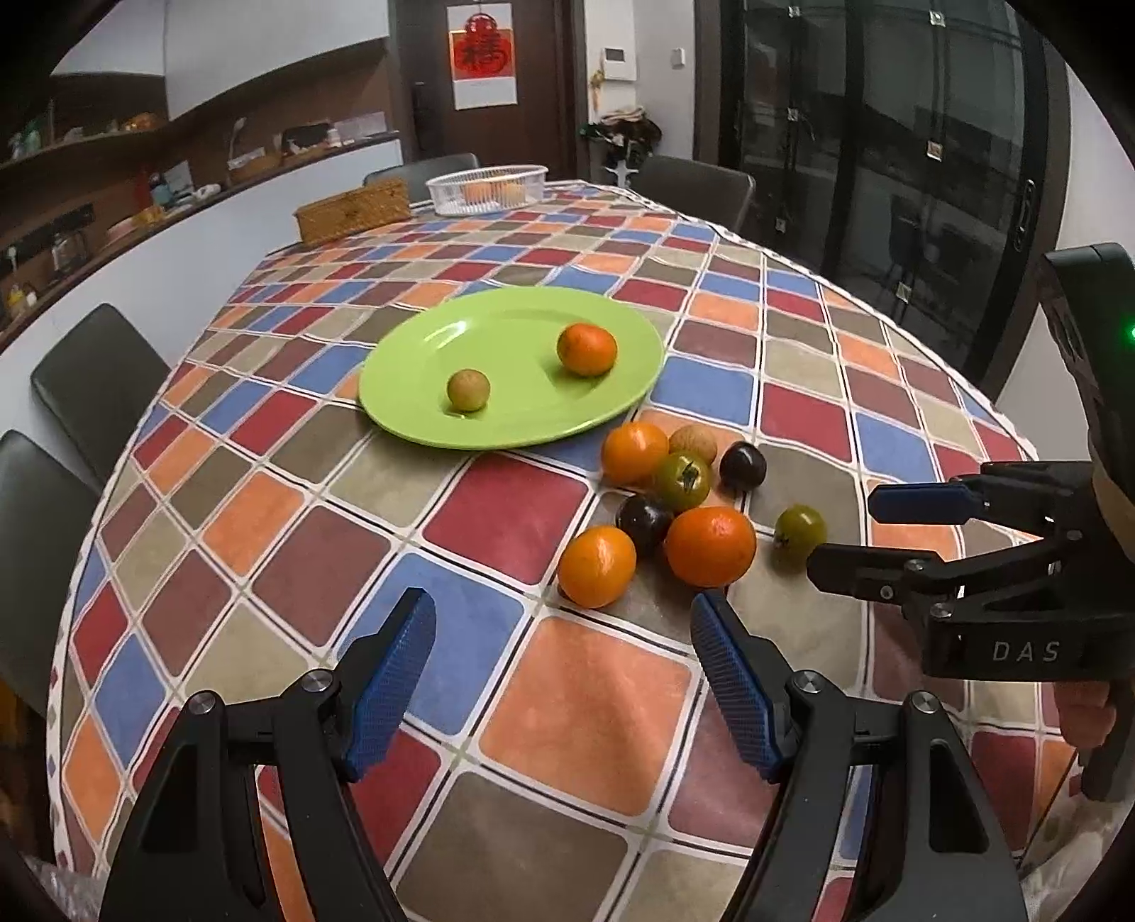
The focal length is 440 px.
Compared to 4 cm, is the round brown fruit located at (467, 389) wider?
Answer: Nope
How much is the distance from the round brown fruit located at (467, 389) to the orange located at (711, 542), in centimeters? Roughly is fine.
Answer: 17 cm
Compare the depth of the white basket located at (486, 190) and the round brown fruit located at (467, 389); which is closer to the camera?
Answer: The round brown fruit
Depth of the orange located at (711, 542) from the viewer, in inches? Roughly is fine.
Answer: 7 in
